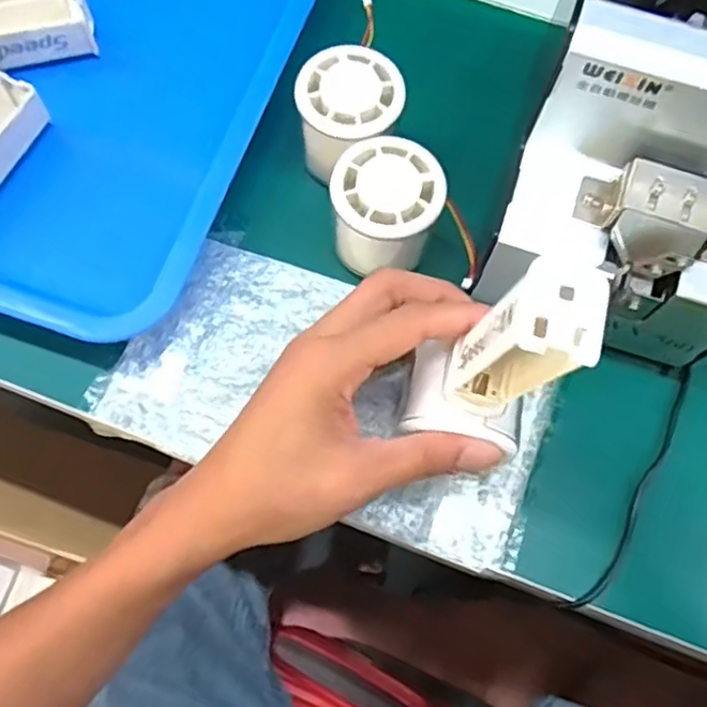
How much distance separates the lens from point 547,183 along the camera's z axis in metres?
0.322

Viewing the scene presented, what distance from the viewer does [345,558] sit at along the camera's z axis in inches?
40.91

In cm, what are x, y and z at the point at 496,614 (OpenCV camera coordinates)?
(16.5, 30.1, 78.7)

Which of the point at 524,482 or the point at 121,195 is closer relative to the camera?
the point at 524,482

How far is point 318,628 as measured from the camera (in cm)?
83.9

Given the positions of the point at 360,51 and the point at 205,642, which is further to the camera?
the point at 205,642

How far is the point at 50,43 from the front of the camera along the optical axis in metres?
0.408

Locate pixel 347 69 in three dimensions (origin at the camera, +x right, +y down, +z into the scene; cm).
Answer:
(-0.3, -15.3, 36.6)

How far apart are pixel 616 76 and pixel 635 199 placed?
52mm

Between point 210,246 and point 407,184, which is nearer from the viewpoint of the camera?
point 407,184

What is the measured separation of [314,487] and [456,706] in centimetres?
82.0

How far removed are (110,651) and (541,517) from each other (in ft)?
0.710

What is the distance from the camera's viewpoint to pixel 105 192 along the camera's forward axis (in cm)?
44.6

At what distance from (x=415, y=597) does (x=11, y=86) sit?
0.701 m

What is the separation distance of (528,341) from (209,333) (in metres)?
0.205

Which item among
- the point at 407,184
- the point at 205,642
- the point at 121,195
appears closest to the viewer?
the point at 407,184

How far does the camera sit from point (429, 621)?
81.2 cm

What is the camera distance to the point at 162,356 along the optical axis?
365 mm

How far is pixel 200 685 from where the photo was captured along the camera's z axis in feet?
1.670

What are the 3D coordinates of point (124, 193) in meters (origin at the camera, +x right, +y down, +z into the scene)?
(-0.153, -0.107, 0.454)

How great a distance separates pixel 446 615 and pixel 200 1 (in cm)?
68.6

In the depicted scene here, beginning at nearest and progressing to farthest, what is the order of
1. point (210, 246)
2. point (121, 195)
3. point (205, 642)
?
point (210, 246) → point (121, 195) → point (205, 642)

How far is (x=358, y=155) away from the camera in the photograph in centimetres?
34.9
